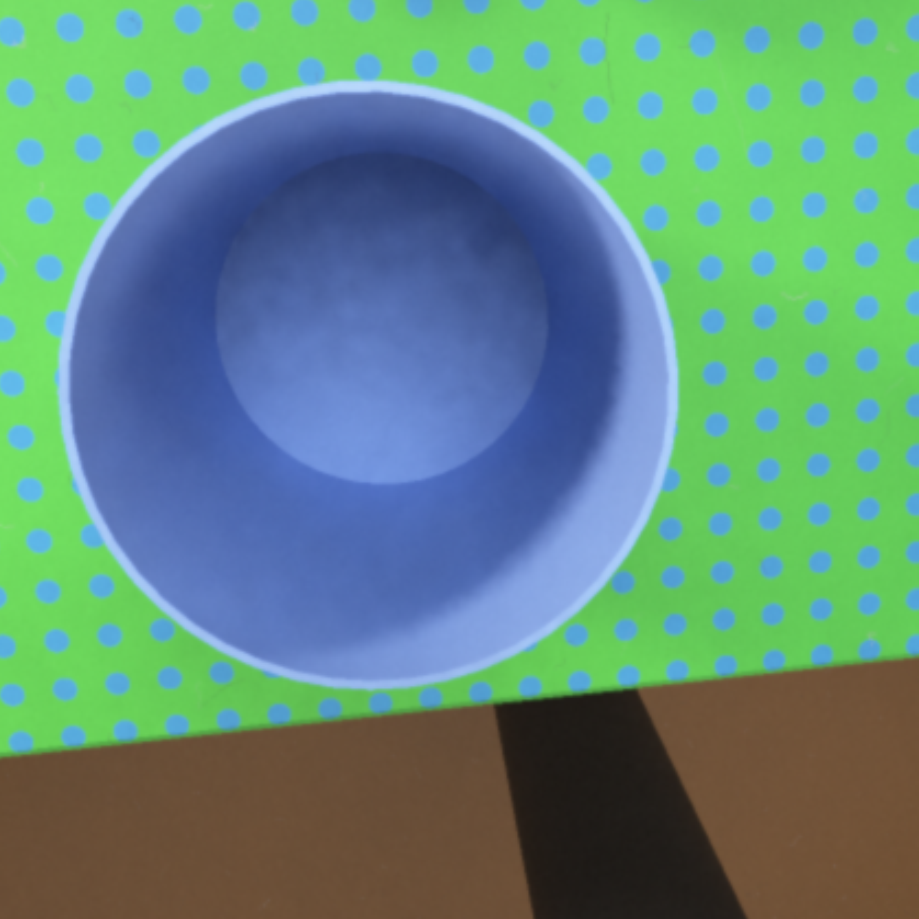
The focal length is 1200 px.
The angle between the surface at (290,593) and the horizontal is 89 deg.
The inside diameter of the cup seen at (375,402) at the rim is 2.8 inches.
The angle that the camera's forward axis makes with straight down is 13 deg.
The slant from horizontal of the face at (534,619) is 89 deg.
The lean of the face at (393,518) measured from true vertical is 4 deg.
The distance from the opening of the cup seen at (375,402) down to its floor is 3.5 inches.
